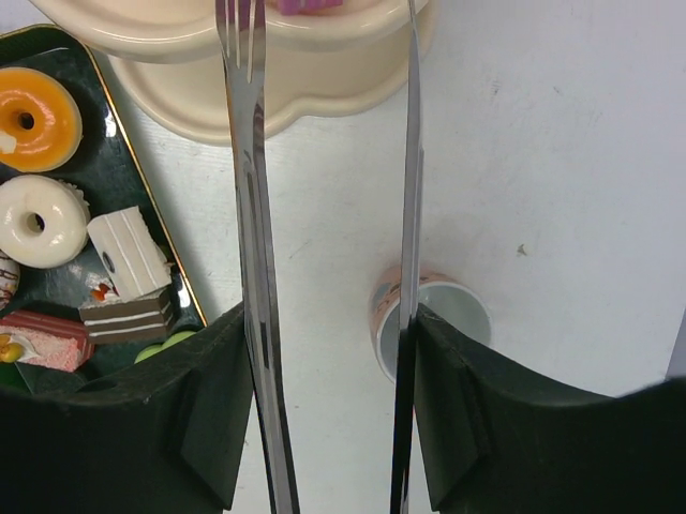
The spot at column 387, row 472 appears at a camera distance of 16 in.
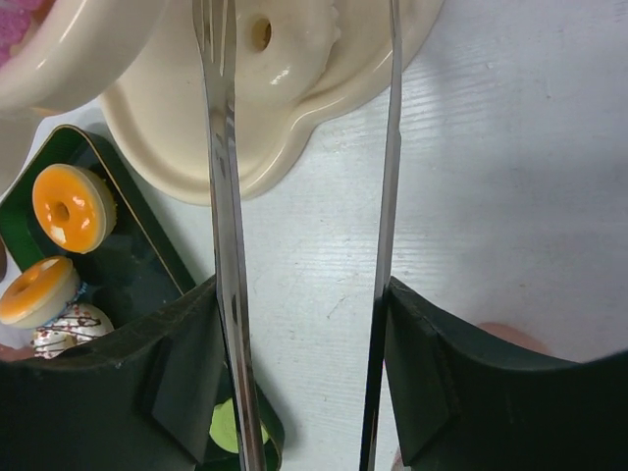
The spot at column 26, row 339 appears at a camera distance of 18 in.
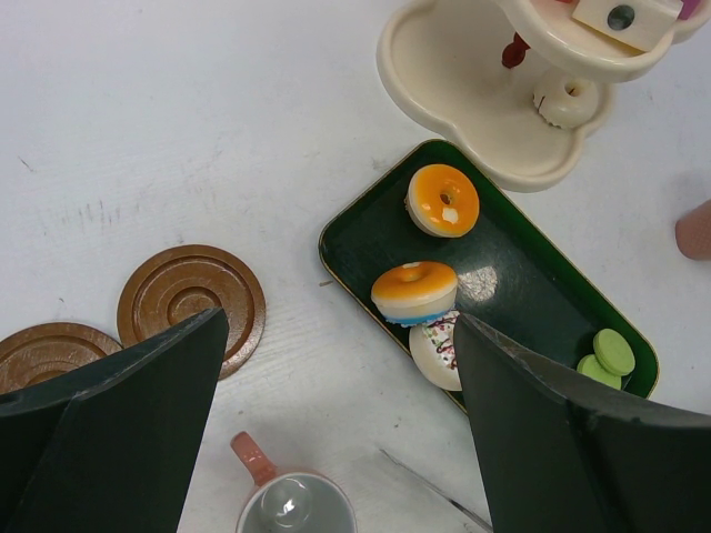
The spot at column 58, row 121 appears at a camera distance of 14 in.
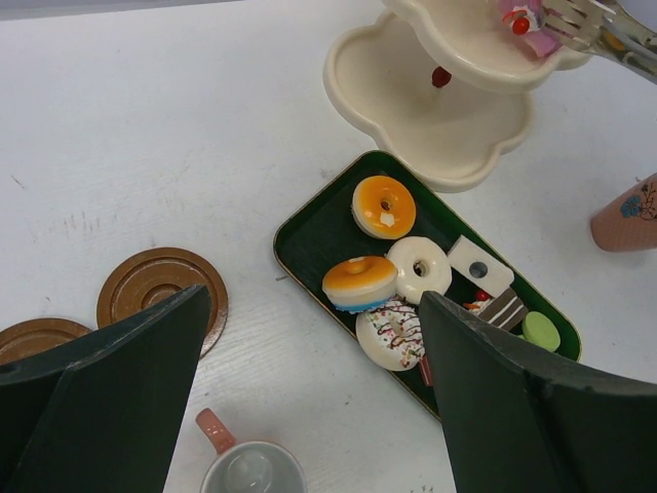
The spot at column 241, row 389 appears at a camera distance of 14 in.
